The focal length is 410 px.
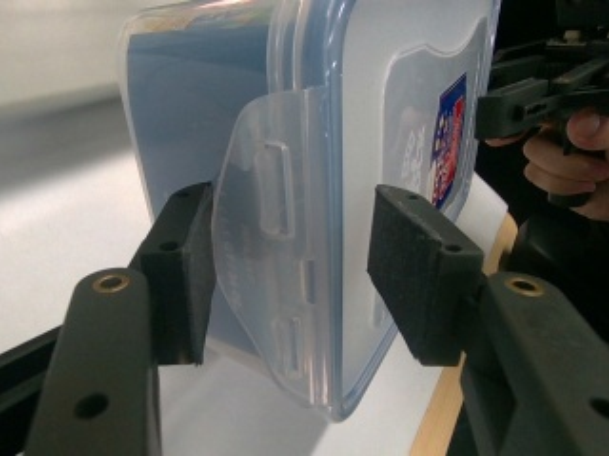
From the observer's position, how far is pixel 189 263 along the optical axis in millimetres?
81

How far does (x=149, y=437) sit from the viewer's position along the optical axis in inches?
1.85

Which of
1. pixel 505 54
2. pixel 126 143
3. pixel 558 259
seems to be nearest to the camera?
pixel 126 143

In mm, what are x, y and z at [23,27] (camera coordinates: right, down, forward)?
(-164, -118, 226)

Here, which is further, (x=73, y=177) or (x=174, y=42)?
(x=73, y=177)

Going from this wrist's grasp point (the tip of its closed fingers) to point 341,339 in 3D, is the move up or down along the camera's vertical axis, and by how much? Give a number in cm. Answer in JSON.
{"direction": "down", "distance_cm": 3.4}

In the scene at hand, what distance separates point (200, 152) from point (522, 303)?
0.316 feet

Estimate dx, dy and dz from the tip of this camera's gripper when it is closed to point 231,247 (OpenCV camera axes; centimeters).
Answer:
(-2.4, 0.4, 2.2)

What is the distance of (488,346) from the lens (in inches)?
2.96

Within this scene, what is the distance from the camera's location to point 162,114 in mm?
130

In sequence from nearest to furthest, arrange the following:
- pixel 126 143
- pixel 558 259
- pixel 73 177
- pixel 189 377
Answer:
pixel 189 377, pixel 73 177, pixel 126 143, pixel 558 259

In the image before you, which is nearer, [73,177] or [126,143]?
[73,177]

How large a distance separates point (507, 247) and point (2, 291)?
451mm

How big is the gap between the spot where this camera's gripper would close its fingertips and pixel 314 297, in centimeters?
2.2

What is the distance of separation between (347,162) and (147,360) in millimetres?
75

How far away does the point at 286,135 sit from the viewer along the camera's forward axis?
4.07 inches

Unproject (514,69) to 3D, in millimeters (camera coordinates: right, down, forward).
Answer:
(124, -94, 256)

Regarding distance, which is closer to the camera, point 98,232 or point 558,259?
point 98,232

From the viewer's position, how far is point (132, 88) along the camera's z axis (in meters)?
0.131

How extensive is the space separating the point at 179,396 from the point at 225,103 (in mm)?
125

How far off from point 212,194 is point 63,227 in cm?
10.5

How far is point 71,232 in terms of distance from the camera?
186 mm

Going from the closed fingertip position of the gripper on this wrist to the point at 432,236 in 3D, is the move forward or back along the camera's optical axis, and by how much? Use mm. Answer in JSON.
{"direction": "back", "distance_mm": 25}

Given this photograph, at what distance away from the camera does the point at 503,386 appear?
0.240 feet

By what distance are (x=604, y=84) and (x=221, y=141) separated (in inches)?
7.75

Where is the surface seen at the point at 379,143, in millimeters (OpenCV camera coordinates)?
(26, -29, 145)

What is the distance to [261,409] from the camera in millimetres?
189
